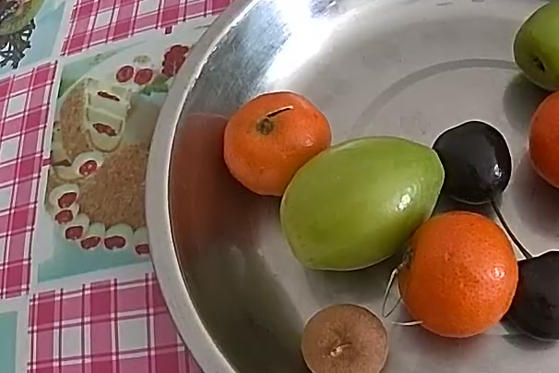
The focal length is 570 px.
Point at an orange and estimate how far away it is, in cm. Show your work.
Pixel: (457, 278)
Edge pixels: (440, 334), (478, 214)
Size in pixels = √((478 − 440)² + (334 − 214)²) = 126 px
True size ≈ 3.6 cm
Distance = focal length × true size / size in pixels = 570 × 3.6 / 126 = 16.3 cm
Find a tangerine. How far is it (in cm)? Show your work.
Pixel: (272, 132)
Edge pixels: (235, 177), (309, 101)
Size in pixels = √((309 − 235)² + (177 − 101)²) = 106 px
True size ≈ 3.6 cm
Distance = focal length × true size / size in pixels = 570 × 3.6 / 106 = 19.4 cm
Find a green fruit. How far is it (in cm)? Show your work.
Pixel: (354, 203)
Edge pixels: (283, 232), (442, 171)
Size in pixels = √((442 − 283)² + (232 − 171)²) = 170 px
True size ≈ 5.3 cm
Distance = focal length × true size / size in pixels = 570 × 5.3 / 170 = 17.8 cm
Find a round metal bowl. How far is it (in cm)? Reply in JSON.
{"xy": [390, 24], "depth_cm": 23.0}
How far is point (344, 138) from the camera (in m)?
0.21
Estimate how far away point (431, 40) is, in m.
0.23
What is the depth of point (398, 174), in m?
0.17
